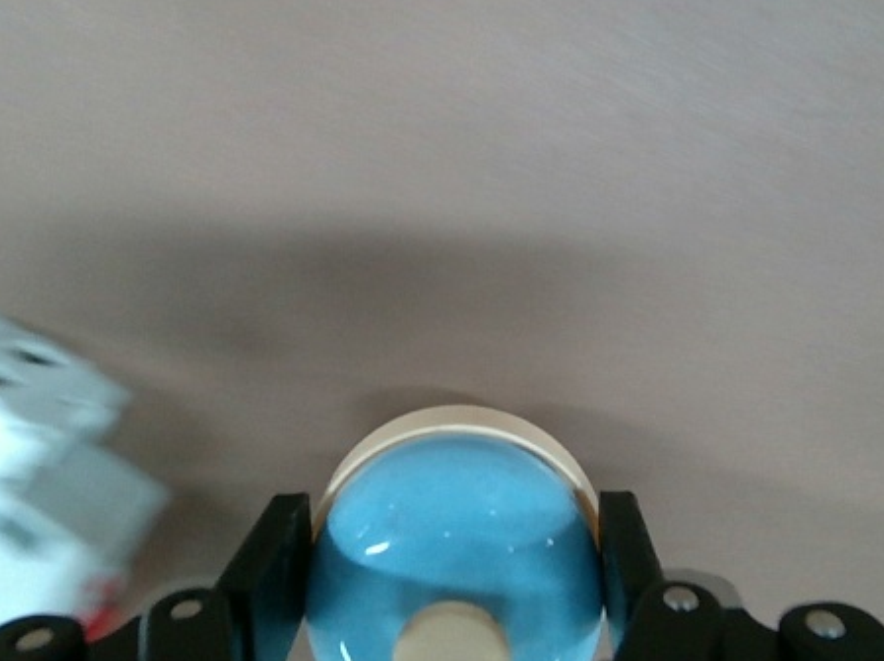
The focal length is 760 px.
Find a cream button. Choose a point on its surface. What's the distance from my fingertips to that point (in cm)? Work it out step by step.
Where the fingertips would meet: pixel (452, 526), depth ≈ 16.4 cm
Cream button: pixel (451, 654), depth ≈ 12.1 cm
Forward = object depth − fingertip depth = 12.1 − 16.4 = -4.3 cm
Right of the fingertips ≈ 0.3 cm
Down from the fingertips ≈ 0.5 cm
Straight-line distance = √(forward² + right² + down²) = √((-4.3)² + 0.3² + 0.5²) = 4.3 cm
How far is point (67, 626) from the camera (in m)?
0.107
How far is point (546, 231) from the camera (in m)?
0.186
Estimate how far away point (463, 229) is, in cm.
18.7
